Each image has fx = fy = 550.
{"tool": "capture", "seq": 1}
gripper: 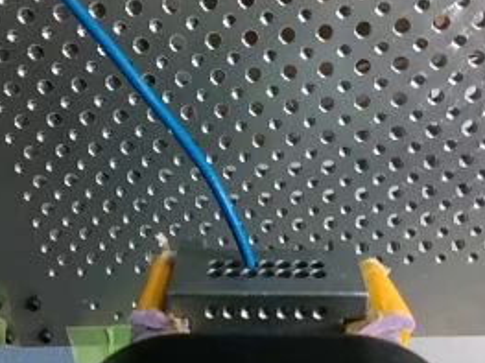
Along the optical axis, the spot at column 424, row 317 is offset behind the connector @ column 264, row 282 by ten inches.
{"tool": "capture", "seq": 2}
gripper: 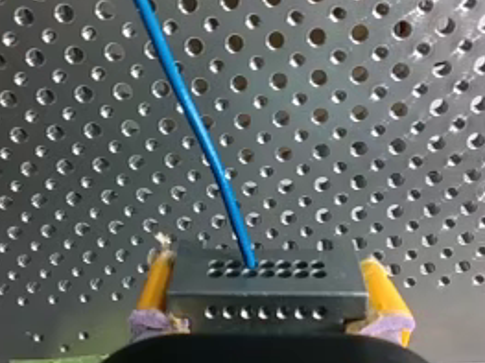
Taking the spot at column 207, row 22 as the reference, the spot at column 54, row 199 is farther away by two inches.
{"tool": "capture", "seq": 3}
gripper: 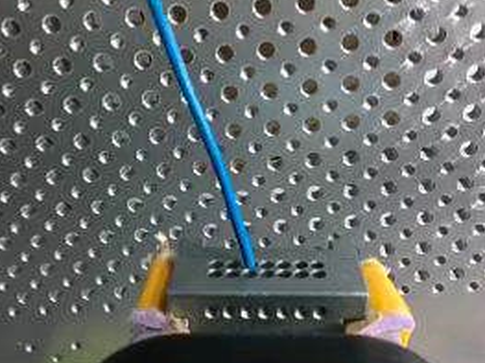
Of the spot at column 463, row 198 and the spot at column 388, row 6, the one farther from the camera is the spot at column 463, row 198.
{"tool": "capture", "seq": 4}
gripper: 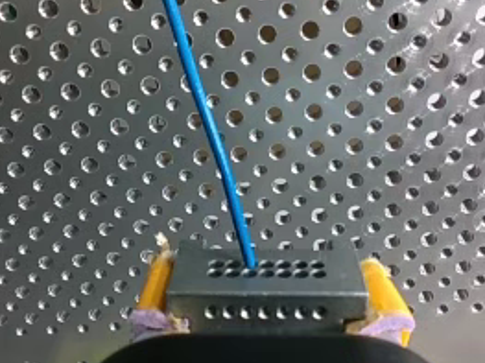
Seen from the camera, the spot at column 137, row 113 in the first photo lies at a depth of thirteen inches.
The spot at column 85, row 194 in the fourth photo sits twelve inches from the camera.
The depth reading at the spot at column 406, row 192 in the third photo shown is twelve inches.
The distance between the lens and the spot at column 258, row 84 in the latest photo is eleven inches.
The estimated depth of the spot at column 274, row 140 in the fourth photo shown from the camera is eleven inches.
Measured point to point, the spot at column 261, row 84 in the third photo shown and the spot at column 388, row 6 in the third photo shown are three inches apart.
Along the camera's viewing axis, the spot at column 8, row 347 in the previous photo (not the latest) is fourteen inches out.
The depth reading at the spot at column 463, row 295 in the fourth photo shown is thirteen inches.
